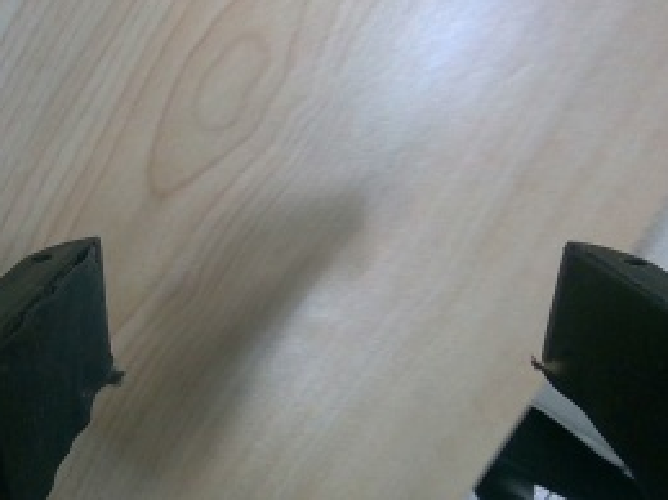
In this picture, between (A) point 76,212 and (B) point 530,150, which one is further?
(B) point 530,150

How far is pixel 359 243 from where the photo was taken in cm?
14.9

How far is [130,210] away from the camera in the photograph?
0.13 m

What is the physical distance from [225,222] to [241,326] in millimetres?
27

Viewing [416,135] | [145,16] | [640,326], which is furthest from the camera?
[416,135]

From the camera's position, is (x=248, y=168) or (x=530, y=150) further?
(x=530, y=150)

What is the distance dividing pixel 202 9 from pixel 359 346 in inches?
3.69

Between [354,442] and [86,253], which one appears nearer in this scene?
[86,253]

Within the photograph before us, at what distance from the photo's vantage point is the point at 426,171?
0.15m

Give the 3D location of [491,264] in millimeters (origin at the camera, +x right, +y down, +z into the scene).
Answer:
(43, 4, 161)

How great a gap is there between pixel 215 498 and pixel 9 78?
115 mm

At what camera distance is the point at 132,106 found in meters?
0.13

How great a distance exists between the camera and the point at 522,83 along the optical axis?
157 mm

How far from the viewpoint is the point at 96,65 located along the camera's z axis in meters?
0.12

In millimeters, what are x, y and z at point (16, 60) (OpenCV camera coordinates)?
(-70, -42, 118)

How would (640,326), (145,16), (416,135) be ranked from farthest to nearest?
(416,135), (145,16), (640,326)

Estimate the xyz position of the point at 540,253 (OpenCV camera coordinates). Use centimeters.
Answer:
(5.8, 0.1, 16.6)

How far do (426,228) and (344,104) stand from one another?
0.130 feet

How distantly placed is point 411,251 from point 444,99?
0.134ft

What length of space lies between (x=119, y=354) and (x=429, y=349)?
8.3 cm

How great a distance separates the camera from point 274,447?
14.9 cm

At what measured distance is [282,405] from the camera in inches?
5.82

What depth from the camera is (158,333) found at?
13.5 cm
